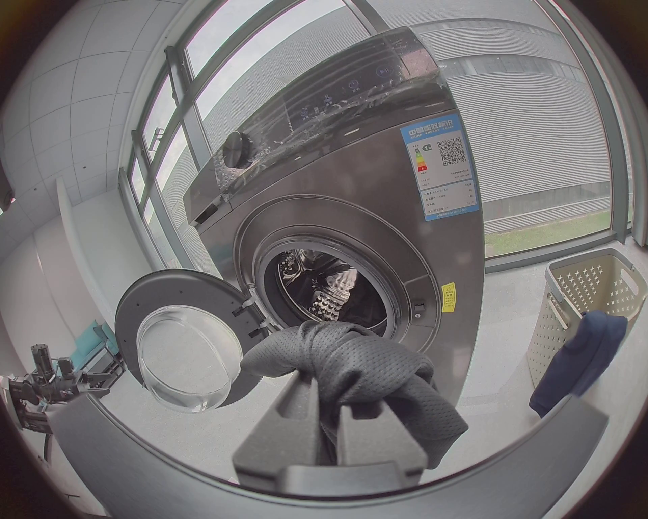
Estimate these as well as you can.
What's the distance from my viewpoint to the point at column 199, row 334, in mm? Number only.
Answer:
336
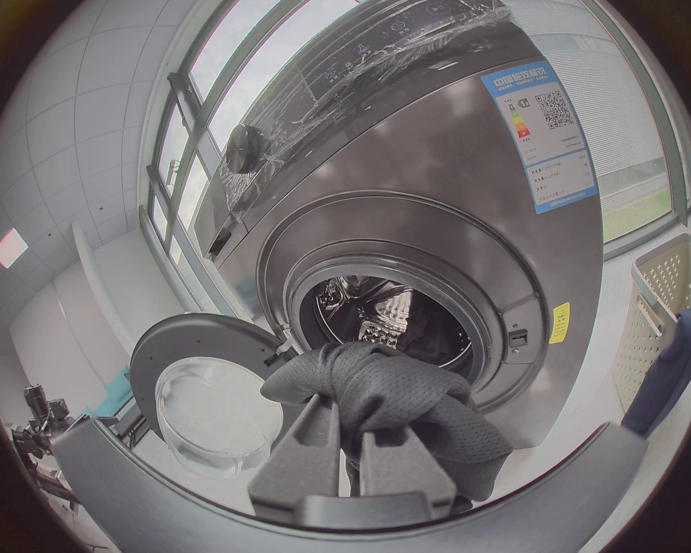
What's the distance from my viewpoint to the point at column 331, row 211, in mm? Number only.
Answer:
188
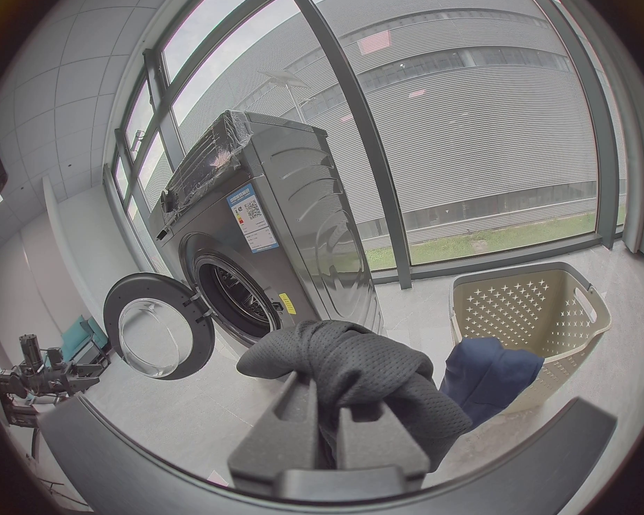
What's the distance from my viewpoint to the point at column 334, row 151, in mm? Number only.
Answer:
884
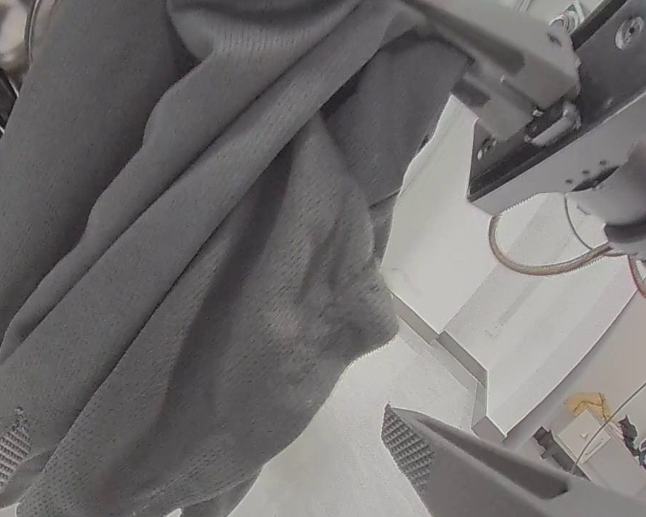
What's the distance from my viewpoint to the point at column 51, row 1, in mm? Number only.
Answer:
283
